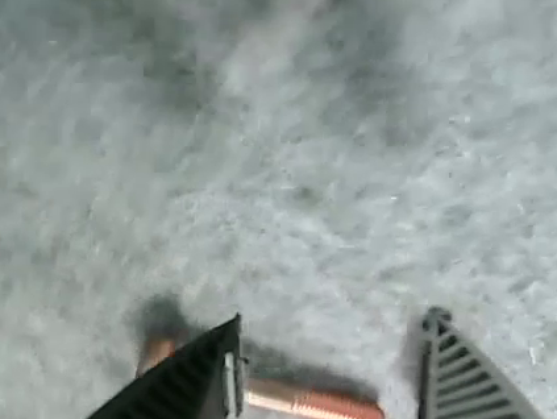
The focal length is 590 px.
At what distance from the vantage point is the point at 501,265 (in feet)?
0.60

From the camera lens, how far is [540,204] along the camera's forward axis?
7.06 inches

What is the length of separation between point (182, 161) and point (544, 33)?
103mm

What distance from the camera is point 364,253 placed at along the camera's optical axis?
175 millimetres

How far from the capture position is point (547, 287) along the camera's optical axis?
0.614 ft

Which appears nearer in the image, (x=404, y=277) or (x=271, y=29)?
(x=271, y=29)

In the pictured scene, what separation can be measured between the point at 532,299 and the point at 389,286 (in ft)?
0.15

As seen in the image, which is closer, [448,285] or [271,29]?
[271,29]

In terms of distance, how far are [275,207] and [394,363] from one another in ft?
0.21

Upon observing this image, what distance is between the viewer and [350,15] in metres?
0.16

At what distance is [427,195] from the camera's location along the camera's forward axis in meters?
0.17

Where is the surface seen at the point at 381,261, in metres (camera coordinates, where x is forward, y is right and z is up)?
(0.176, 0.030, -0.015)

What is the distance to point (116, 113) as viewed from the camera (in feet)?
0.51

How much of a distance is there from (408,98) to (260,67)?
4.1cm

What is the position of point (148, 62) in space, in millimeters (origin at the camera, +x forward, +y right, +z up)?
(153, -33, 37)

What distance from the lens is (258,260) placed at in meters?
0.17

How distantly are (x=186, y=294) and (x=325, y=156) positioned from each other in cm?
5.6

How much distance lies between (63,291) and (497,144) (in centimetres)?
12.9

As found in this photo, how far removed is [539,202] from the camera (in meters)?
0.18

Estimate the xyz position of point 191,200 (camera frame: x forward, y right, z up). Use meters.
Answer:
(0.163, -0.024, 0.002)
